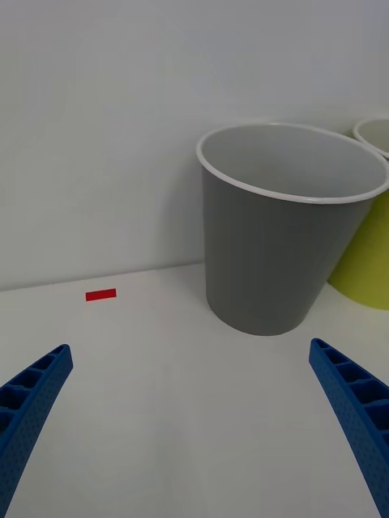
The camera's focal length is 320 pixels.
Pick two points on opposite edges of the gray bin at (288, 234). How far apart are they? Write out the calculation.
True size ≈ 27.0 cm
Edges: (290, 125), (303, 319)
Size in the image = √((303 - 290)² + (319 - 125)²) = 194 px
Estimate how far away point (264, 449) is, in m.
0.332
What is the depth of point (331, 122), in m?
0.457
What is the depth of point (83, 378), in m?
0.388
